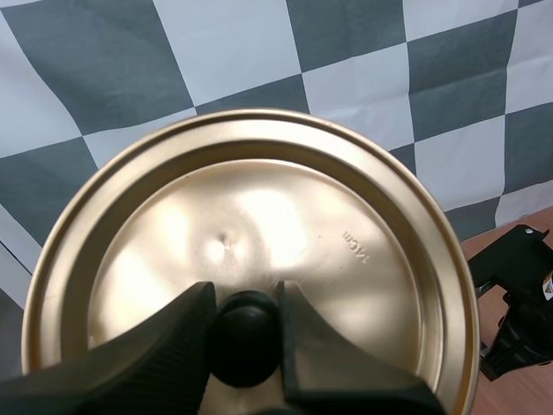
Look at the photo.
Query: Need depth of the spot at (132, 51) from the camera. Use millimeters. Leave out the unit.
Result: 425
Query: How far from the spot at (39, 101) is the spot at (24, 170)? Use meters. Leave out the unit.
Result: 0.098
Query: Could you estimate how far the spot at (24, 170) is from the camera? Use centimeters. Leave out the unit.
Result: 45.8
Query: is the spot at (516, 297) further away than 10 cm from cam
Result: Yes.
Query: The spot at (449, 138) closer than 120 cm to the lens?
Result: Yes.
